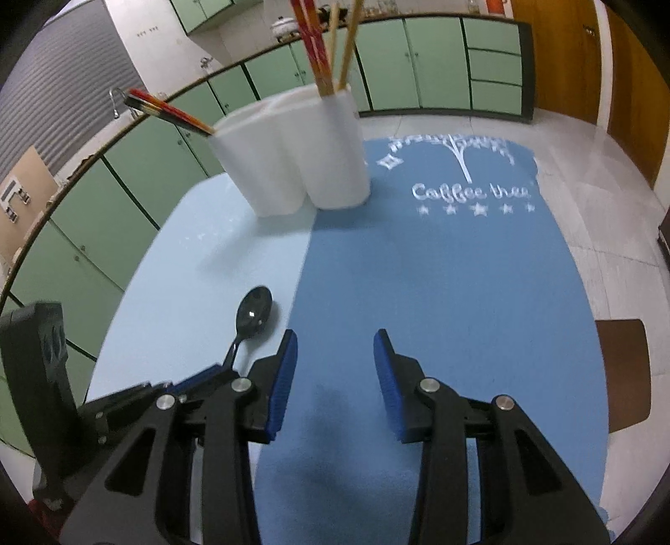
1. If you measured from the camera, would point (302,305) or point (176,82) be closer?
point (302,305)
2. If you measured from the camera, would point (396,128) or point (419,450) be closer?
point (419,450)
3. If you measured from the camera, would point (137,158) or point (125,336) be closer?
point (125,336)
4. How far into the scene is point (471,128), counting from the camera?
1269 mm
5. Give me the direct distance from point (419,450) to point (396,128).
1728 mm
